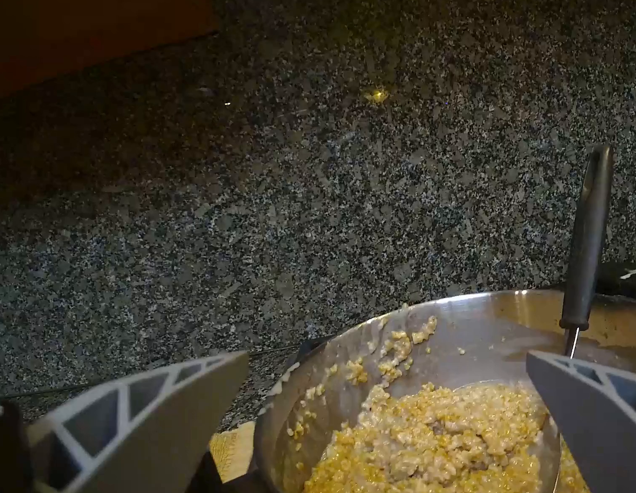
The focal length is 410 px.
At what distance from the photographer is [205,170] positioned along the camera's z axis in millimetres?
587

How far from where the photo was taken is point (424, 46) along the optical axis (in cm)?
54.2

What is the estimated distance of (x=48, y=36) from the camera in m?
0.45

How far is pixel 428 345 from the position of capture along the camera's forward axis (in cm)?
27.1

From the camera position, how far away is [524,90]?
1.778 feet

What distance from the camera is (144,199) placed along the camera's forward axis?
0.60 meters

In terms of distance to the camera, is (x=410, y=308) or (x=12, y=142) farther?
(x=12, y=142)

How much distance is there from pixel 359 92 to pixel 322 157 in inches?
4.05

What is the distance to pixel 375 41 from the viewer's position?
1.787 feet

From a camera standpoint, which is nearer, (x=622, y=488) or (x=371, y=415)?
(x=622, y=488)

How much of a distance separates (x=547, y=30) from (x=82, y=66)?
0.66m

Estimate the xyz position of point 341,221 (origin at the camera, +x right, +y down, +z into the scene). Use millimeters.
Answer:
(30, -36, 589)

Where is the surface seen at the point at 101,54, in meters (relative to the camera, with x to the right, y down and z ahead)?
(-0.294, -0.255, 0.543)

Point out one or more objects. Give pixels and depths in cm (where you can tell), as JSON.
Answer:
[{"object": "oatmeal", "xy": [444, 471]}, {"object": "spoon", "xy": [585, 254], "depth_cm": 21.3}]

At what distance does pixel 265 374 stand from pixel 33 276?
0.39 metres

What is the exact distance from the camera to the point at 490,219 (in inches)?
22.65

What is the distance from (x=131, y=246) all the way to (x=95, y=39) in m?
0.28

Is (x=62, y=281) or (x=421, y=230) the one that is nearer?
(x=421, y=230)
